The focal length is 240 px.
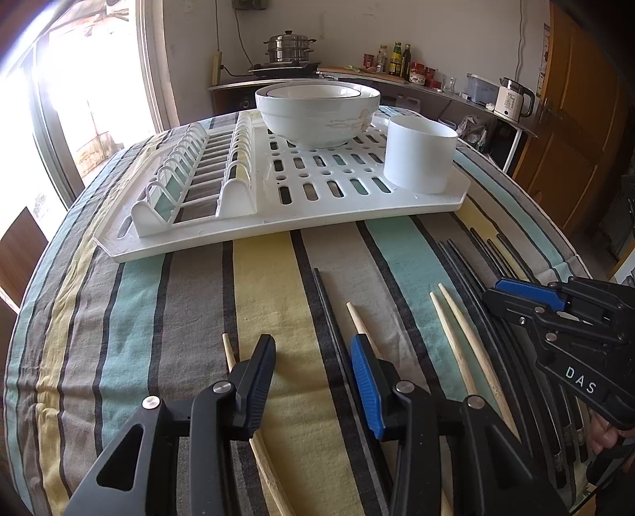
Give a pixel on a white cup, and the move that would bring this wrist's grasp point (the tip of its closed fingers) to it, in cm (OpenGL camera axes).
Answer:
[421, 155], offset (9.1, 13.9, -4.4)

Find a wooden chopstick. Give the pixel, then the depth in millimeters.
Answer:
[227,349], 123 millimeters

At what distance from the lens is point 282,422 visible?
10.4cm

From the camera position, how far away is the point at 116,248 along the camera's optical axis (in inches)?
6.18

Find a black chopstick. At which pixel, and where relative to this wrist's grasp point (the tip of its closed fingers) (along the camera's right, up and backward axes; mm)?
(324, 298), offset (6, 23, -17)

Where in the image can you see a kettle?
[514, 99]

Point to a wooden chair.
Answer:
(20, 254)

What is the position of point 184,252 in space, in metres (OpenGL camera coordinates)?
(-0.102, 0.020, -0.171)

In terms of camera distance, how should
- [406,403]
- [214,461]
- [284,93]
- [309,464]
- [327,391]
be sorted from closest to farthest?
[214,461]
[406,403]
[309,464]
[327,391]
[284,93]

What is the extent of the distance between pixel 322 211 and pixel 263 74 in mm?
1329

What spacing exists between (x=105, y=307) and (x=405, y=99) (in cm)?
162.2

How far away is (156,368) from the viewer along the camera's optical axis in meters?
0.115

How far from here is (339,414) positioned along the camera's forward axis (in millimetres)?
107

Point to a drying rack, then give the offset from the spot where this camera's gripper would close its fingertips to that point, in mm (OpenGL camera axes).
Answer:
(278,226), offset (-25, 71, -37)

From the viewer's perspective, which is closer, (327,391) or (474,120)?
(327,391)

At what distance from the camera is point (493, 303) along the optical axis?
134mm

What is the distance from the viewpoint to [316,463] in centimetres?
9.1

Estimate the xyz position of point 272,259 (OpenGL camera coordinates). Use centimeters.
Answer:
(-2.9, 1.3, -16.7)

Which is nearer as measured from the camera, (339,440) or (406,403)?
(406,403)

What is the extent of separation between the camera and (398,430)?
0.060 m

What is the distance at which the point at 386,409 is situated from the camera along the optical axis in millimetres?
67

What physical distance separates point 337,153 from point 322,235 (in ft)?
0.473

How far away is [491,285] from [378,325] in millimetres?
106
